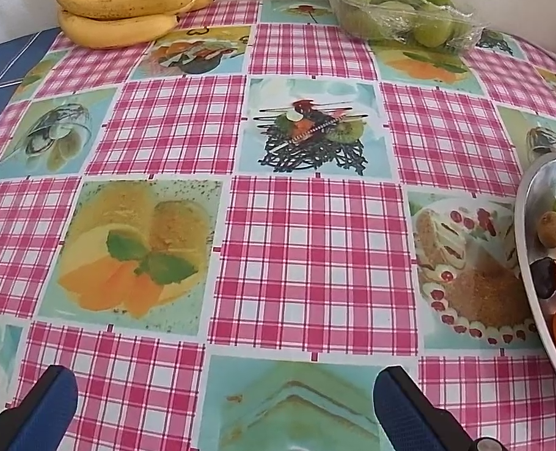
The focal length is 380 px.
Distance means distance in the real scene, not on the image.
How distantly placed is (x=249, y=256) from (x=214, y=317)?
4.5cm

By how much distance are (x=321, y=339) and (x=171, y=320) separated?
0.290ft

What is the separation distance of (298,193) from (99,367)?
0.173 metres

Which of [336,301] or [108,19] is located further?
[108,19]

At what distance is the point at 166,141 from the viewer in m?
0.292

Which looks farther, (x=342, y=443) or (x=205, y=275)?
(x=205, y=275)

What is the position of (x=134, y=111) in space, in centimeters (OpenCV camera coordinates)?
(-12.8, -10.8, 31.7)

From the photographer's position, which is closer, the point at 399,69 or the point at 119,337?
the point at 119,337

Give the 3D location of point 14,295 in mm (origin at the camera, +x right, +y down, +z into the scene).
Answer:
(-186, 46, 216)

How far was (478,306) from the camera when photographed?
0.705 feet

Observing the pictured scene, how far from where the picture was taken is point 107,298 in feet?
0.713

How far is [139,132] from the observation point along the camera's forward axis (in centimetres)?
30.1

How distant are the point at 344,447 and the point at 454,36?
1.356 feet

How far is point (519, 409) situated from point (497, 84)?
0.326m

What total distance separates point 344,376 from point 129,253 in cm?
15.7

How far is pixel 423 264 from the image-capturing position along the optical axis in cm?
23.2

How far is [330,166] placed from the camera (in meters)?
0.275

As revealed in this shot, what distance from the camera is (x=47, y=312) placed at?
0.210 meters

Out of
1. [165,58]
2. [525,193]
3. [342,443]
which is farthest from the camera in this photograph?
[165,58]

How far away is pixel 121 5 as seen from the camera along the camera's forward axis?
35.7 cm

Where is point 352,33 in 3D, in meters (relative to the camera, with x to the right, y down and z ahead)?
(0.088, -0.214, 0.374)

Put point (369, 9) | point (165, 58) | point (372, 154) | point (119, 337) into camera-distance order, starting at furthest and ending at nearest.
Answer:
point (165, 58)
point (369, 9)
point (372, 154)
point (119, 337)

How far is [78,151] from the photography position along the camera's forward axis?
0.293 metres
